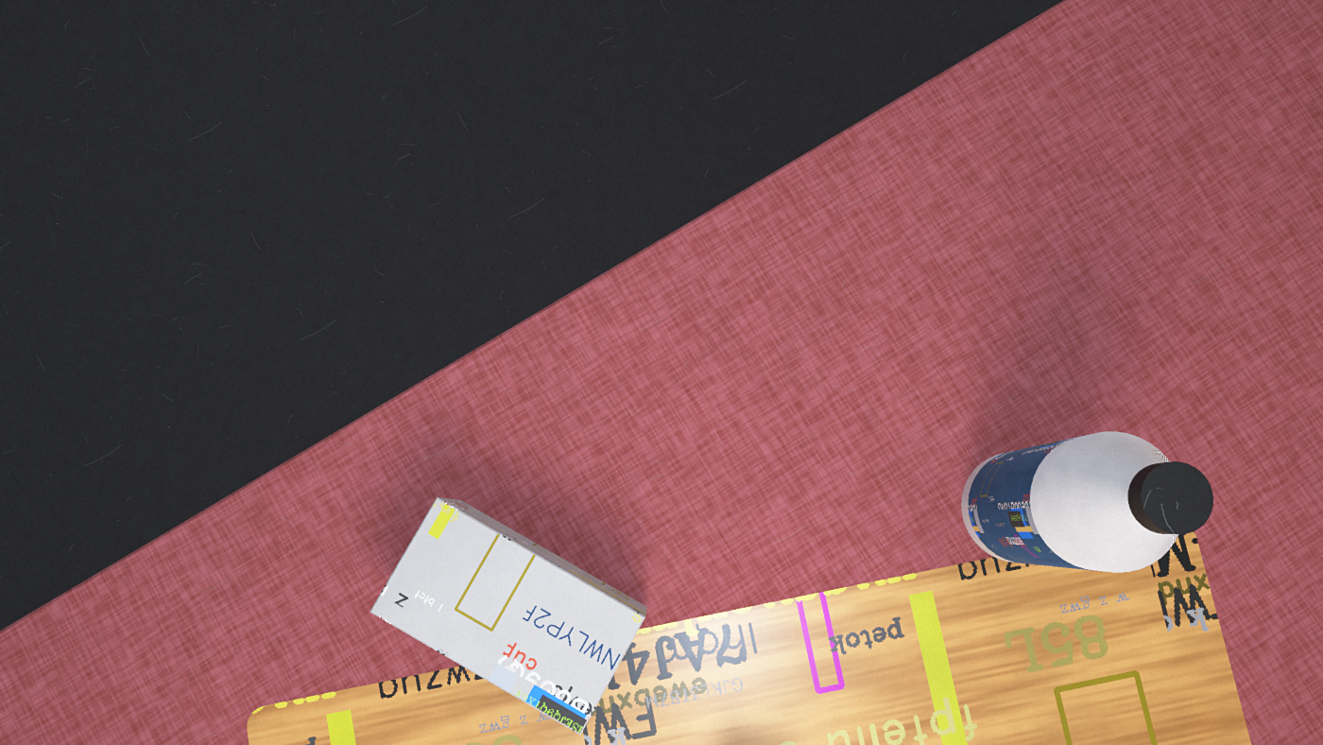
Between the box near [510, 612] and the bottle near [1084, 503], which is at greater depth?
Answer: box
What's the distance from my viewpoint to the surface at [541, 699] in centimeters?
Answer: 57
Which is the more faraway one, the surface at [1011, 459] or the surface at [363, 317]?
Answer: surface at [363, 317]
